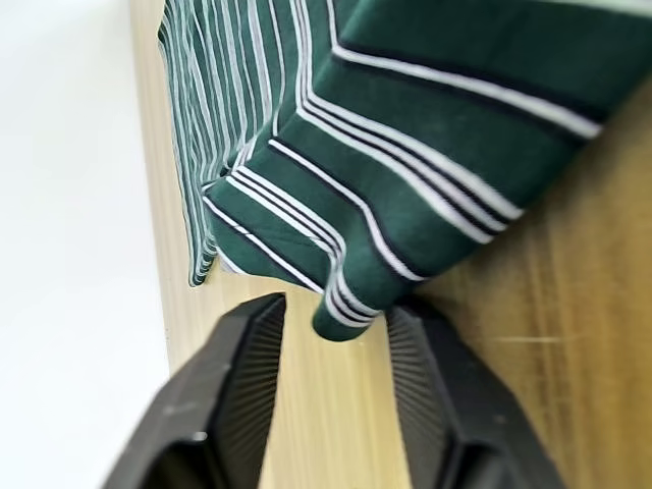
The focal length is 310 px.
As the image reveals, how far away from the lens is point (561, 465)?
72mm

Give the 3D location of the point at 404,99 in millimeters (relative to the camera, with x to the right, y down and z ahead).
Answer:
(17, -37, 70)

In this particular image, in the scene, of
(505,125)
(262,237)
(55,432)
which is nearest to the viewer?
(505,125)

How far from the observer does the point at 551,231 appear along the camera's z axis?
69mm

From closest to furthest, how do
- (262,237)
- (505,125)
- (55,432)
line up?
(505,125) < (262,237) < (55,432)

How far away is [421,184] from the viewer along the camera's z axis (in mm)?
75

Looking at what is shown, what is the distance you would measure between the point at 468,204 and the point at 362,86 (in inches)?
1.52

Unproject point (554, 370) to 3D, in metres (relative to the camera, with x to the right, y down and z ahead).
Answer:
(0.053, 0.025, 0.072)

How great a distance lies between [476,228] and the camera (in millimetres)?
72

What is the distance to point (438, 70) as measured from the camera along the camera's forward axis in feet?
0.215

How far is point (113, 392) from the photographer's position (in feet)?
1.714

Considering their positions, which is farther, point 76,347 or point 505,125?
point 76,347

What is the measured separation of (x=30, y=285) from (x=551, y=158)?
2.164 ft

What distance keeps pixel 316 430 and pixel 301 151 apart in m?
0.140

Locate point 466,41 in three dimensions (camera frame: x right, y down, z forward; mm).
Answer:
(28, -45, 62)

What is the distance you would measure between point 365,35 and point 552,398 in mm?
95

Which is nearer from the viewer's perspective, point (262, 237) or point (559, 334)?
point (559, 334)

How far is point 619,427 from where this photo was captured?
0.208 ft

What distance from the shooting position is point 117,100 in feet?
1.889

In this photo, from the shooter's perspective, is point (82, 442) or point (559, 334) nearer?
point (559, 334)

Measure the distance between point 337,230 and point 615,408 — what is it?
0.079 m

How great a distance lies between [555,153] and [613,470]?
6.8 cm

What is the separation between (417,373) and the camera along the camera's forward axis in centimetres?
6.8
